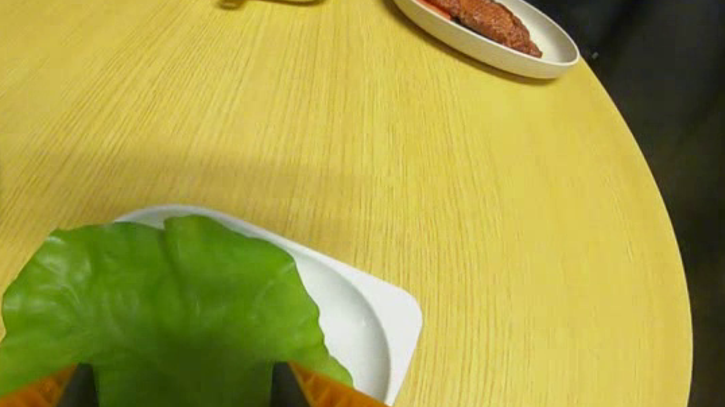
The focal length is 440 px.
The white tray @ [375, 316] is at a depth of 18.0 centimeters.
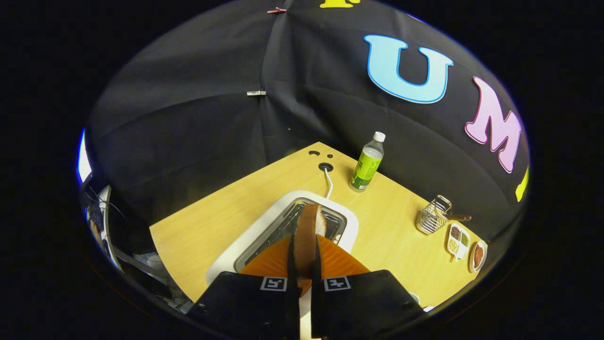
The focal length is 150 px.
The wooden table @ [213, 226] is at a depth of 31.9 centimeters.
